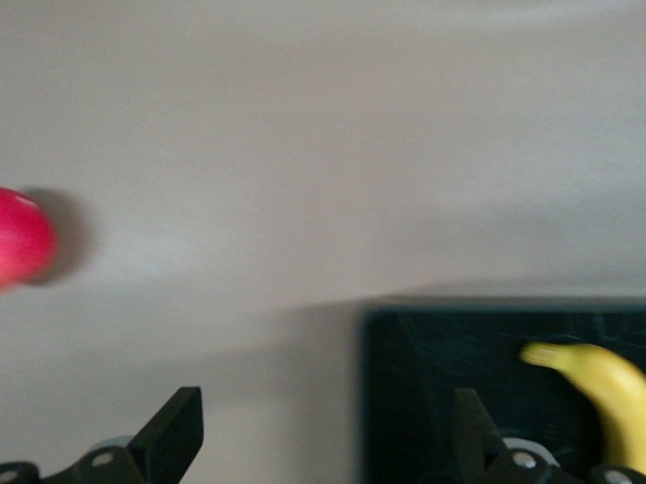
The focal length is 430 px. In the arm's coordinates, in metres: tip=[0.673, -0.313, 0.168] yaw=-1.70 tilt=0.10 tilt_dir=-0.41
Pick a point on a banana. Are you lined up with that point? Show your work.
Banana: pixel (619, 411)
Going straight down, the gripper lands at: (335, 330)
Gap right in the image ~ 0.205 m
Gap up in the image ~ -0.057 m
Image right, in the arm's axes = (cos(yaw), sin(yaw)) = (cos(-1.70), sin(-1.70)) = (-0.129, -0.992)
Image up, in the arm's axes = (-sin(yaw), cos(yaw)) = (0.992, -0.129)
Move = gap right * image right + gap up * image up = 0.205 * (-0.129, -0.992) + (-0.057) * (0.992, -0.129) = (-0.083, -0.196) m
Target = tip + move = (0.673, -0.313) + (-0.083, -0.196) = (0.590, -0.509) m
Distance to move = sqrt((-0.083)**2 + (-0.196)**2) = 0.213 m
Lined up (within 0.02 m)? 0.213 >= 0.02, so no
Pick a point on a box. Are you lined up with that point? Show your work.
Box: pixel (438, 423)
Going straight down, the gripper lands at: (335, 330)
Gap right in the image ~ 0.080 m
Gap up in the image ~ -0.076 m
Image right, in the arm's axes = (cos(yaw), sin(yaw)) = (cos(-1.70), sin(-1.70)) = (-0.129, -0.992)
Image up, in the arm's axes = (-sin(yaw), cos(yaw)) = (0.992, -0.129)
Move = gap right * image right + gap up * image up = 0.080 * (-0.129, -0.992) + (-0.076) * (0.992, -0.129) = (-0.086, -0.070) m
Target = tip + move = (0.673, -0.313) + (-0.086, -0.070) = (0.587, -0.383) m
Distance to move = sqrt((-0.086)**2 + (-0.070)**2) = 0.111 m
Lined up (within 0.02 m)? 0.111 >= 0.02, so no
